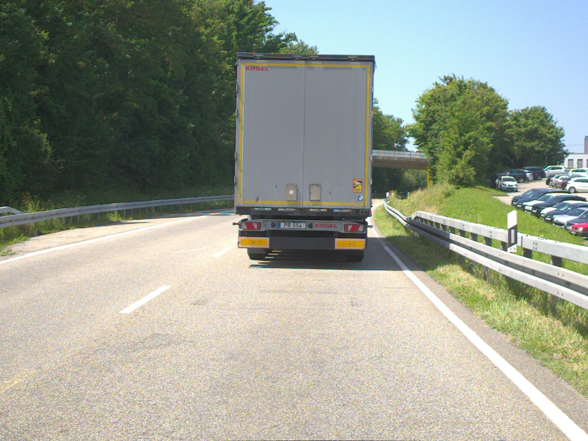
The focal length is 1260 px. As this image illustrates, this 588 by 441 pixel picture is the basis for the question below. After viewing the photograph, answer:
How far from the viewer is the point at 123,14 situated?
67550 mm

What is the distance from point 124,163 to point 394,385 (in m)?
62.9

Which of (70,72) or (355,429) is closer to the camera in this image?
(355,429)

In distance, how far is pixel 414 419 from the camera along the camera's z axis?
8873 mm

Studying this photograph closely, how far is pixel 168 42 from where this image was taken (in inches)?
2795

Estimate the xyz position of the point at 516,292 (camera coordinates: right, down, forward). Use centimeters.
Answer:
(294, 95, 1666)

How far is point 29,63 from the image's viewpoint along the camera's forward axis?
54.1m

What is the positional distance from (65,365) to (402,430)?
3.95m

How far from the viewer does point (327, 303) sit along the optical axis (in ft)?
57.9

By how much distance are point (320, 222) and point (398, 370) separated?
50.1ft

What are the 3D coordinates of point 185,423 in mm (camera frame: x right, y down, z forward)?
(-724, 1352, 8447)

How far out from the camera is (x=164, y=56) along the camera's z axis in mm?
69341

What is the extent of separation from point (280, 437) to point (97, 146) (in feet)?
177

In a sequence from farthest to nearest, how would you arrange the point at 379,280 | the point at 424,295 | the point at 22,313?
1. the point at 379,280
2. the point at 424,295
3. the point at 22,313

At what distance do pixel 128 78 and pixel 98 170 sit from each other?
7849mm

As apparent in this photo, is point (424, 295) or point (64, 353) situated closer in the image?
point (64, 353)

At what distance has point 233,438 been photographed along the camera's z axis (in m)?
8.04

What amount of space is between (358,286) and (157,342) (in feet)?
26.6

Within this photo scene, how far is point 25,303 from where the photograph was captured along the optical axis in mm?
17126

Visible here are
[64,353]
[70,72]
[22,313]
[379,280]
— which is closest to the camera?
[64,353]

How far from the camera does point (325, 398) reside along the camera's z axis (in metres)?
9.55

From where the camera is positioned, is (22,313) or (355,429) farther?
(22,313)

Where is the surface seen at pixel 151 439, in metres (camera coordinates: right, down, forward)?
(-0.88, 1.35, 7.83)
